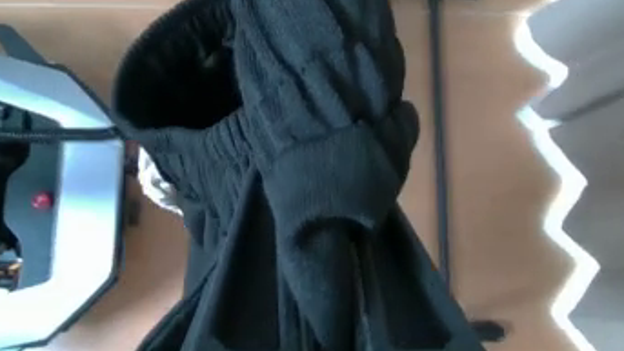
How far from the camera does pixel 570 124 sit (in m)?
1.363

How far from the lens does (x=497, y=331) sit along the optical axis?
1.245 m

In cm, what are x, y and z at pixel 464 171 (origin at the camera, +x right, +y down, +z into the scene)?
(33.4, -0.7, 131.0)

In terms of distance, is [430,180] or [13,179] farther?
[430,180]

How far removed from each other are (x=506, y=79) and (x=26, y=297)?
42.96 inches

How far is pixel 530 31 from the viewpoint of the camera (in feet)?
4.570

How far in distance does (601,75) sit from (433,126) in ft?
1.155

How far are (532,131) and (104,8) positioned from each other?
98.2 cm

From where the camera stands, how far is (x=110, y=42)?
1.214 metres

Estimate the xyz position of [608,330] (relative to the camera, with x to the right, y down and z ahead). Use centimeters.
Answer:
(63.3, 33.2, 127.9)

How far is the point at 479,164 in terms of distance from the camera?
1.319 meters

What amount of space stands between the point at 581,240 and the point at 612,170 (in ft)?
0.610

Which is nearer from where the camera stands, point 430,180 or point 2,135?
point 2,135

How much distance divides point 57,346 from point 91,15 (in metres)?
0.688

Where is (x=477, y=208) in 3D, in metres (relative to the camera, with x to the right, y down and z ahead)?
(0.360, 0.072, 1.302)

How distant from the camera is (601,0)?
1239mm

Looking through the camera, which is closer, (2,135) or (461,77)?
(2,135)

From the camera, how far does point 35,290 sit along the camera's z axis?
0.877 meters

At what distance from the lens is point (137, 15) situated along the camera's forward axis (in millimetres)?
1236

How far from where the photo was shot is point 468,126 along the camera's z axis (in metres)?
1.328

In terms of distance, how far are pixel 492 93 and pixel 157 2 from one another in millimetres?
769
